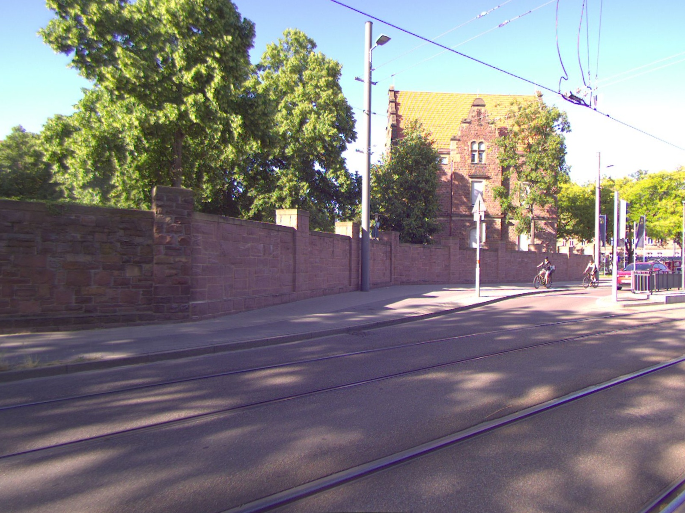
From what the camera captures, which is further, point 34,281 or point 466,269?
point 466,269

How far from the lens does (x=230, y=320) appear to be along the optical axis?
30.0 ft

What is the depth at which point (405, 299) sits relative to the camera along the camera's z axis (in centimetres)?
1359

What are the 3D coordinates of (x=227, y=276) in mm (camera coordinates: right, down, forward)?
(-2781, 481, 10441)

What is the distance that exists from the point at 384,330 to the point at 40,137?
16264mm

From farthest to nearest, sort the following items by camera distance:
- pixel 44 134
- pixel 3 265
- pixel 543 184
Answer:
pixel 543 184, pixel 44 134, pixel 3 265

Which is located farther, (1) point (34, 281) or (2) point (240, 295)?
(2) point (240, 295)

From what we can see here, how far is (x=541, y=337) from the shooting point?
820 centimetres

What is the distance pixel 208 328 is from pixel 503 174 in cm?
3718

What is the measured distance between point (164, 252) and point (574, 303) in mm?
12809

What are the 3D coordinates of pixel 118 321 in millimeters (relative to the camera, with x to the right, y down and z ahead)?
(-4429, 1253, 8683)

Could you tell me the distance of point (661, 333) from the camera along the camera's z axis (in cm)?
865

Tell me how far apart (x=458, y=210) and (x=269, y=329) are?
3744 cm

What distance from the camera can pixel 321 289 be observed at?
14519 mm

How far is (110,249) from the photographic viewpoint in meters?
8.70

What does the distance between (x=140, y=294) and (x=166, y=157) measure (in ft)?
45.5

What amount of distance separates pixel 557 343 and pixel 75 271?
9.25 meters

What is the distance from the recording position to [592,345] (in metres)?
7.36

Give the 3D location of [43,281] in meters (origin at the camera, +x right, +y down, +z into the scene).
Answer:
(-5.51, 0.44, 8.17)

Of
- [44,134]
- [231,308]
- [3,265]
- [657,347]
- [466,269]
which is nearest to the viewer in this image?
[657,347]

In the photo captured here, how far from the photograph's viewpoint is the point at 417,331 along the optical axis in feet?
29.5

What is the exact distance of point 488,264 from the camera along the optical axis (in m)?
26.4
